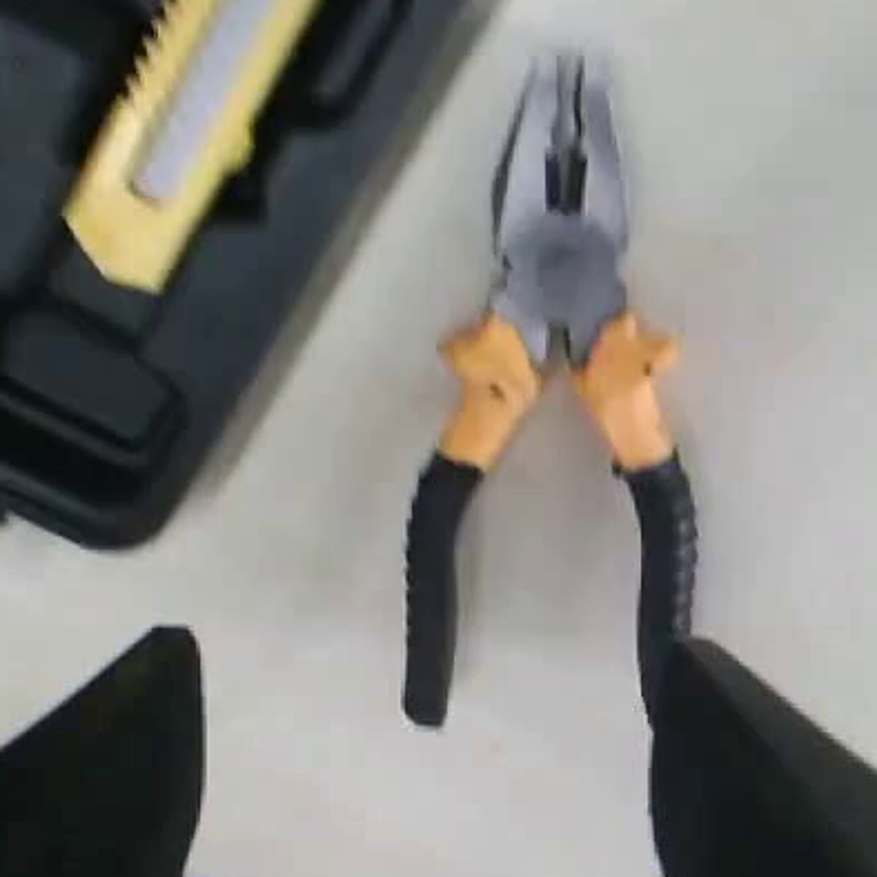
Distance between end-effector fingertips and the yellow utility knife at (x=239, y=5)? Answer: My estimate: 14 centimeters.
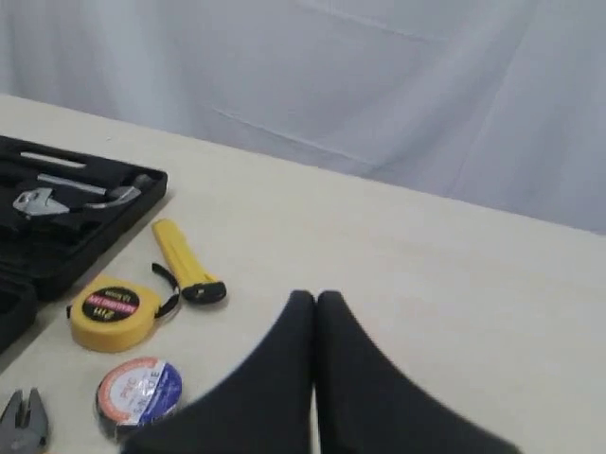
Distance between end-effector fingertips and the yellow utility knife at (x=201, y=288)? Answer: My estimate: 30 centimeters.
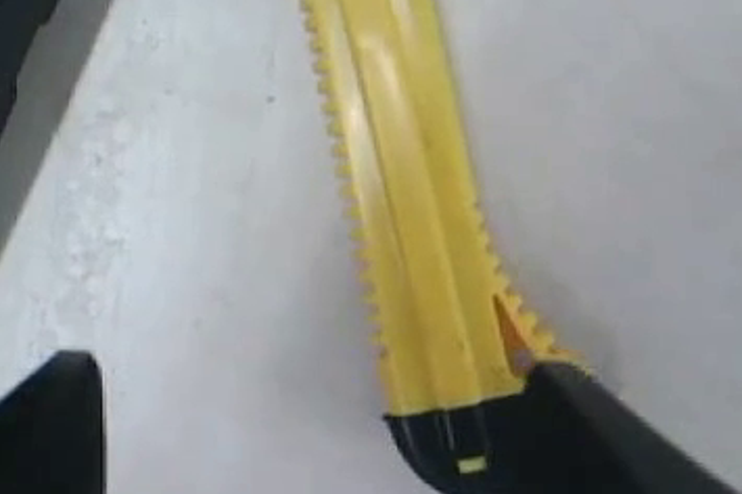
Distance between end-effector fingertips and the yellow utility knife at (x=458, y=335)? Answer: My estimate: 7 centimeters.
